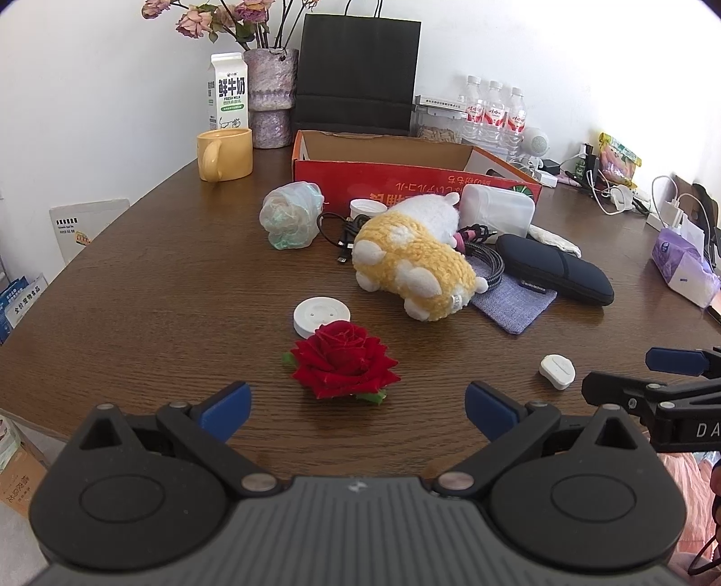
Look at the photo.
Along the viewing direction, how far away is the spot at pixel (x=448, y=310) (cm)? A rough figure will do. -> Approximately 24cm
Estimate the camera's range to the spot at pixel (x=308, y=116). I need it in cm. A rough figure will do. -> Approximately 66cm
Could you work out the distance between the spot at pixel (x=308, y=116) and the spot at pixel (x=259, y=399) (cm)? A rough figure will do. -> Approximately 67cm
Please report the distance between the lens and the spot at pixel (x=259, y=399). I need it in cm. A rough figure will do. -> Approximately 19cm
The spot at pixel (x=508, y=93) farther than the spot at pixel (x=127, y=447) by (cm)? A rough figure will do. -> Approximately 63cm
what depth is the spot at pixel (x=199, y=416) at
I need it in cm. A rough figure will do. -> Approximately 9cm
